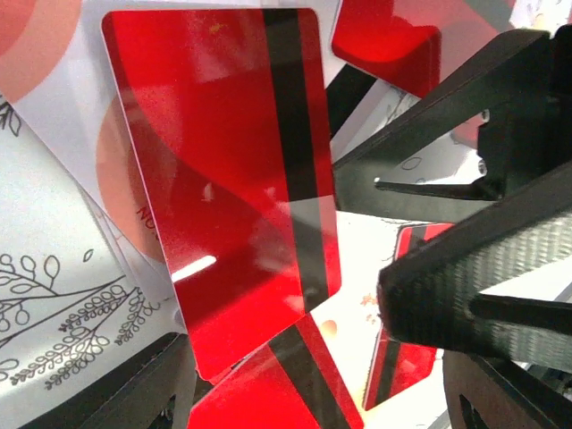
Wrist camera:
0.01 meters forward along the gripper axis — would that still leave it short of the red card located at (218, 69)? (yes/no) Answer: Yes.
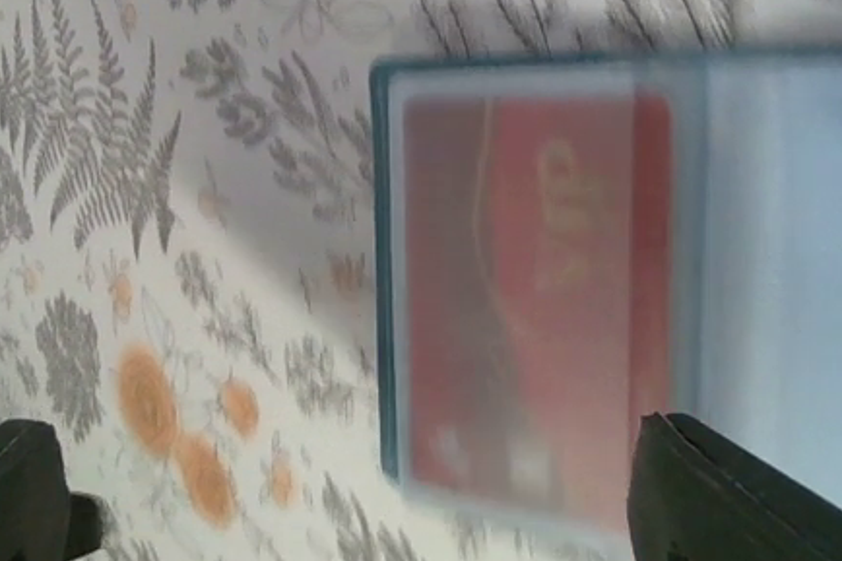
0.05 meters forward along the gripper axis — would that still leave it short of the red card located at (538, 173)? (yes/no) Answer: Yes.
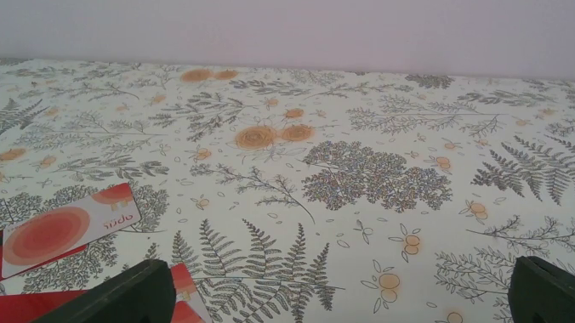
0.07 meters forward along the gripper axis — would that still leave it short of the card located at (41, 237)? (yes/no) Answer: Yes.
